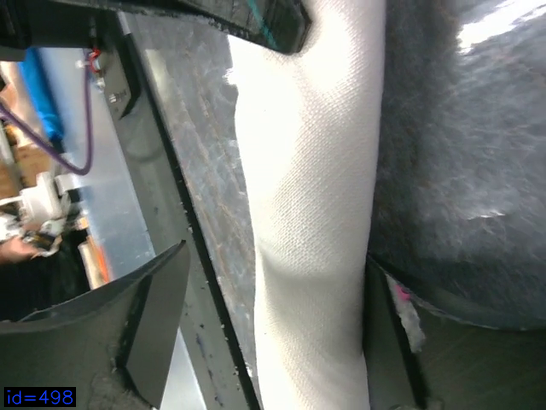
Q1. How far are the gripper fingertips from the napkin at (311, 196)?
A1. Roughly 5.1 centimetres.

